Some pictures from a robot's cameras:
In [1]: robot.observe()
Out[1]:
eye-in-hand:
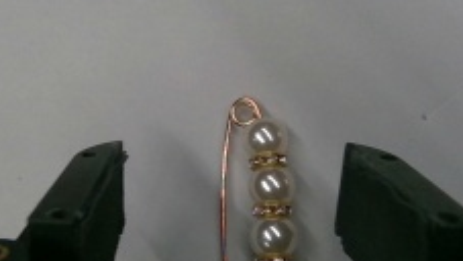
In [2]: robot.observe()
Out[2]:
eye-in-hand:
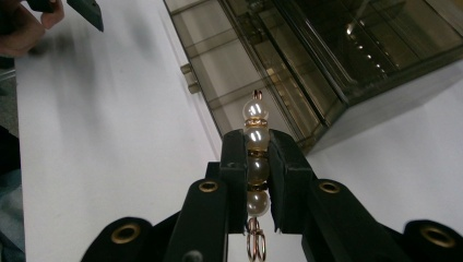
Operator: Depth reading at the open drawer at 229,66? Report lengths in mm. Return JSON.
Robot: {"result_mm": 264}
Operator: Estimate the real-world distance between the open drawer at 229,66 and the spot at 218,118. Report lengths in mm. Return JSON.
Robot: {"result_mm": 64}
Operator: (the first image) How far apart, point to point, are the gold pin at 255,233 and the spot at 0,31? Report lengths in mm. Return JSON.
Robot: {"result_mm": 99}
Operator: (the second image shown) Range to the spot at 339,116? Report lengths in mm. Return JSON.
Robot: {"result_mm": 138}
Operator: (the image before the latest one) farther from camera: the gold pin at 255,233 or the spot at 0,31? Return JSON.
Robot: {"result": "spot at 0,31"}
